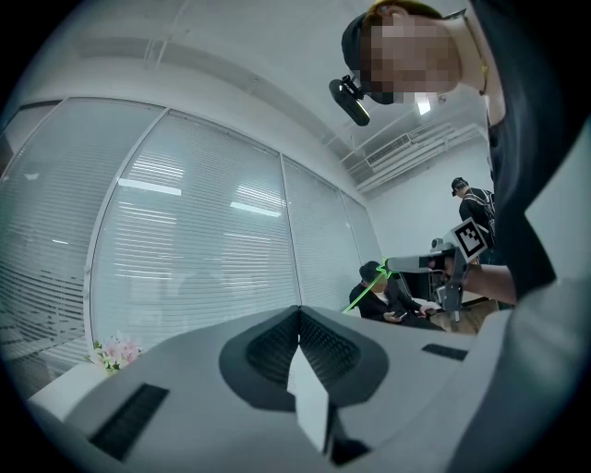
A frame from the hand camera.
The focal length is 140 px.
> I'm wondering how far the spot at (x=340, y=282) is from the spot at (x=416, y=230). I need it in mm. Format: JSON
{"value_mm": 1943}
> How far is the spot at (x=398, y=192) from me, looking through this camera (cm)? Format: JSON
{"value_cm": 228.3}
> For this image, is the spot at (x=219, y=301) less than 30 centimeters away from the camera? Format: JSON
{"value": false}
